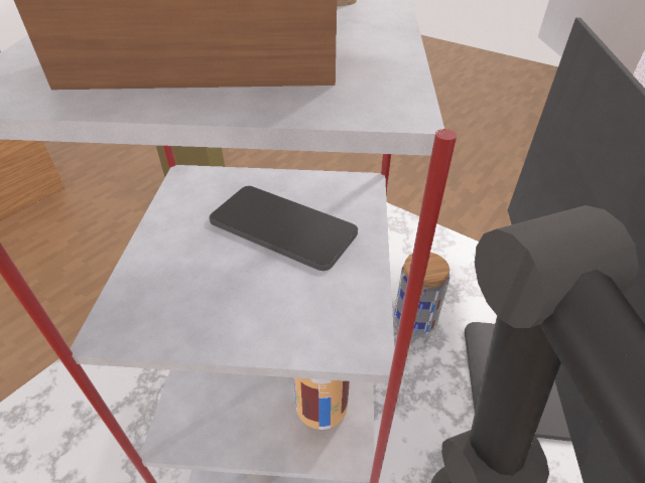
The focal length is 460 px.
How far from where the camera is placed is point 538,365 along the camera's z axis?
1.320 ft

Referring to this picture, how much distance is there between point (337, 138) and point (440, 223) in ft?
8.049

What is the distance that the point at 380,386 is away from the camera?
0.807 meters

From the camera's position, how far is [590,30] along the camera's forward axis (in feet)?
2.128

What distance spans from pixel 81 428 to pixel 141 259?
0.480 metres

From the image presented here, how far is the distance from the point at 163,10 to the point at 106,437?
2.393 ft

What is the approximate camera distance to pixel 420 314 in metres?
0.840

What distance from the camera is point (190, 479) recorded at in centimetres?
68.3

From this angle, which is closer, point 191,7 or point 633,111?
point 191,7

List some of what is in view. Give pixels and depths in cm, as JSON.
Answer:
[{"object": "phone", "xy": [285, 226], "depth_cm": 46.3}]

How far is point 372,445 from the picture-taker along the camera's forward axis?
516mm

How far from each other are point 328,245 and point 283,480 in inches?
16.97

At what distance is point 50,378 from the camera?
818 millimetres

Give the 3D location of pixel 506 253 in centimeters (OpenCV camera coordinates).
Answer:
(14.4, 0.9, 35.8)

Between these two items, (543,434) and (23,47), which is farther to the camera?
(543,434)

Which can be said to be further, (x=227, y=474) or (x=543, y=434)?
(x=543, y=434)

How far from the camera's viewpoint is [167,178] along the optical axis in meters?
0.539

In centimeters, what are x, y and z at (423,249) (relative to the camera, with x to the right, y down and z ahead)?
(5.5, 0.4, 25.1)
